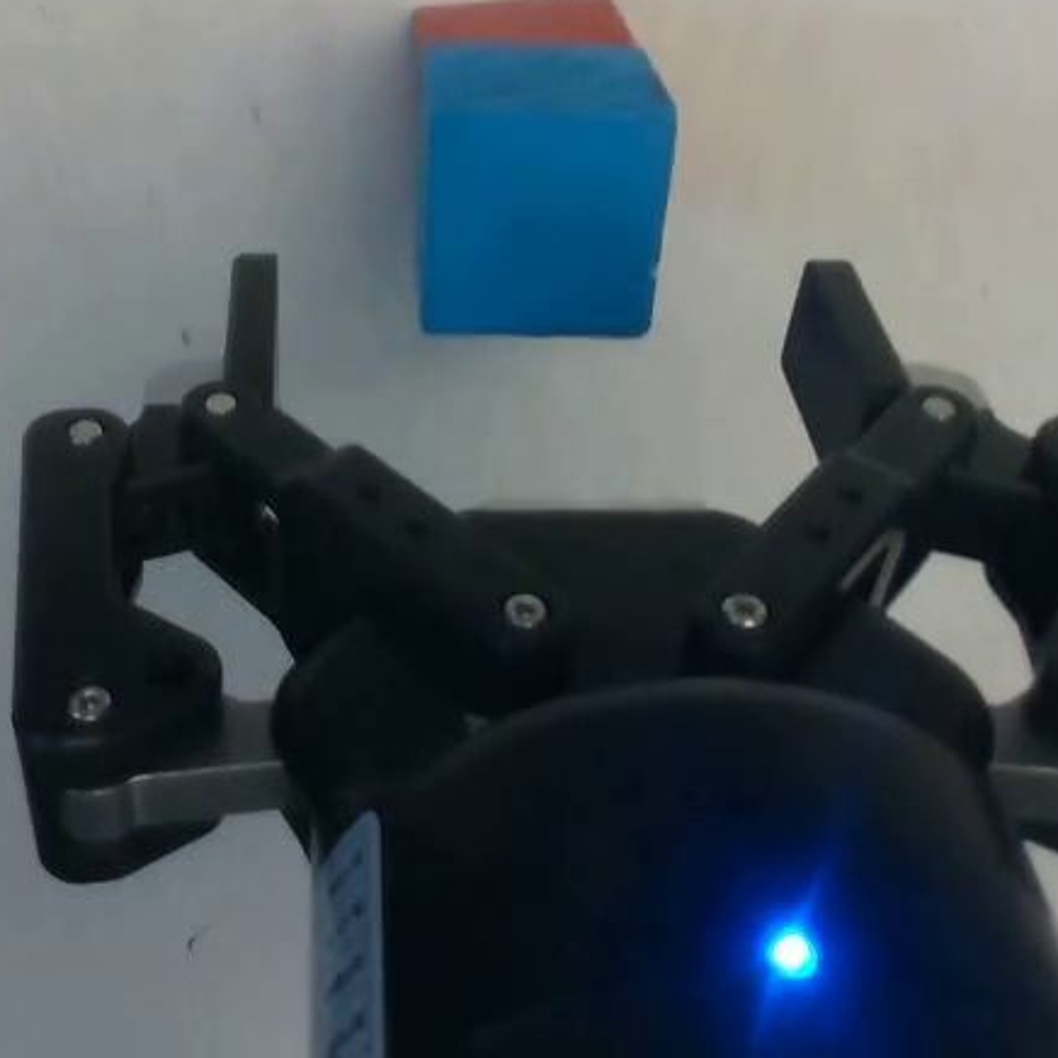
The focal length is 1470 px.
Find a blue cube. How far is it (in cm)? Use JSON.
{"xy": [542, 190], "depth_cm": 29.3}
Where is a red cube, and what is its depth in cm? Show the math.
Position in the image: (522, 20)
Edge pixels: (413, 20), (624, 20)
Size in the image = 624 - 413 = 211 px
Physical size ~ 5.1 cm
Distance = focal length * physical size / size in the image = 1470 * 5.1 / 211 = 35.5 cm
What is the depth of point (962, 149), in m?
0.392
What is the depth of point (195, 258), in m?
0.410
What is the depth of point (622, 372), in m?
0.427
